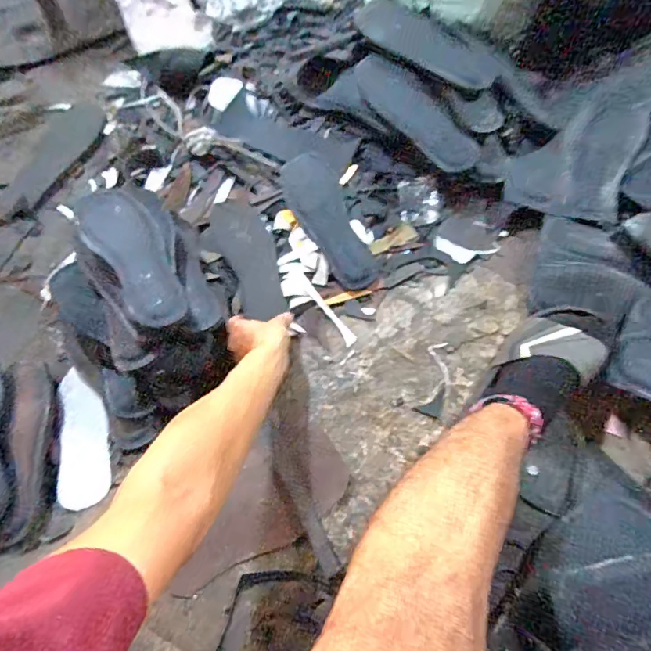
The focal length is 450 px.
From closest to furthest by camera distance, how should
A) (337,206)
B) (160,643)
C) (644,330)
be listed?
(160,643) < (644,330) < (337,206)

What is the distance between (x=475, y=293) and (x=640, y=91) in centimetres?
46.9

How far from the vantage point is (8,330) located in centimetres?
68.2

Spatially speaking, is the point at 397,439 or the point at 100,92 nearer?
the point at 397,439

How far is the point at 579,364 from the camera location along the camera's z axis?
0.54 metres

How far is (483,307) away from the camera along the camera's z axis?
0.64m

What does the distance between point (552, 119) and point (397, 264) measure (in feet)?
1.18

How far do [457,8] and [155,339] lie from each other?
2.540ft

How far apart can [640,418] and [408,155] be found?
0.51 m

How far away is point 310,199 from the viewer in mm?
741

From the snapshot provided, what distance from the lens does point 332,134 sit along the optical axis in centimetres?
76.6

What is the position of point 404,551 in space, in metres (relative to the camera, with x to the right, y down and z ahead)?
(0.046, 0.131, 0.260)

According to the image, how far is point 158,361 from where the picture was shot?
573 mm

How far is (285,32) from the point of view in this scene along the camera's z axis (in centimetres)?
90.7

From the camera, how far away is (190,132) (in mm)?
783

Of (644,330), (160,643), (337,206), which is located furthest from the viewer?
(337,206)

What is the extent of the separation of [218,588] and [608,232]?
692 millimetres

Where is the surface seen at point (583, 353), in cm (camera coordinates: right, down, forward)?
(31.8, 3.4, 55.1)

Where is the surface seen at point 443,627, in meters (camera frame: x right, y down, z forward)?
(0.056, 0.143, 0.211)

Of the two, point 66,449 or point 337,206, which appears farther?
point 337,206

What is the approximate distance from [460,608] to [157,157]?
803mm

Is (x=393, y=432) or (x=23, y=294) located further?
(x=23, y=294)

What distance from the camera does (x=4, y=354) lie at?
0.66 m
